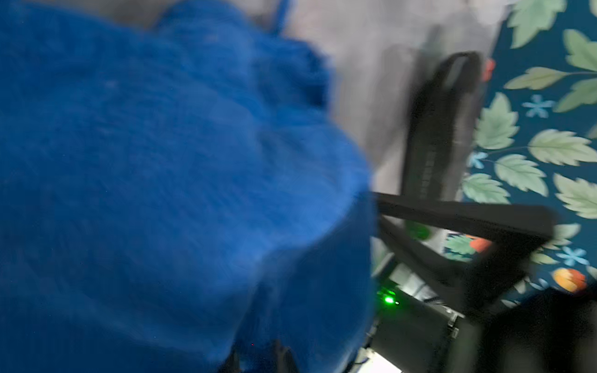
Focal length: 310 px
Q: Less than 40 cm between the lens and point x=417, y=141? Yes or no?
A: Yes
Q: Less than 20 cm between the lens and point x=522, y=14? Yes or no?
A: No
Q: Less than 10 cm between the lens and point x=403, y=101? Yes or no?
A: No
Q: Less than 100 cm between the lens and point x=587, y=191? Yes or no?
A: Yes
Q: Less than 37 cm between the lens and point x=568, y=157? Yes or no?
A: No
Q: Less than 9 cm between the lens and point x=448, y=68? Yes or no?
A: No
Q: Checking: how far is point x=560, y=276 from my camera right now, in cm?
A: Roughly 53.9 cm
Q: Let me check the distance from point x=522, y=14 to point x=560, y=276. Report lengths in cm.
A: Roughly 37.5 cm
